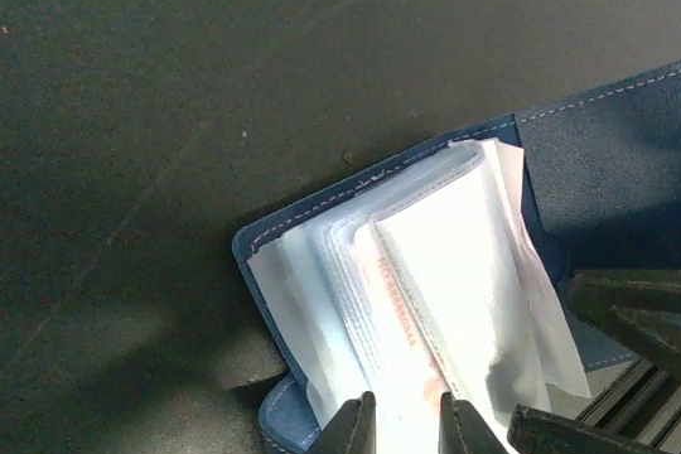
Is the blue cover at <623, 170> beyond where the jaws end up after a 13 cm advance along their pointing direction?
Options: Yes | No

No

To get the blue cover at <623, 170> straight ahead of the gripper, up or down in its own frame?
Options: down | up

up

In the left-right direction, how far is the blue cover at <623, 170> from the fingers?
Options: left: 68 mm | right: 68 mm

right: 68 mm

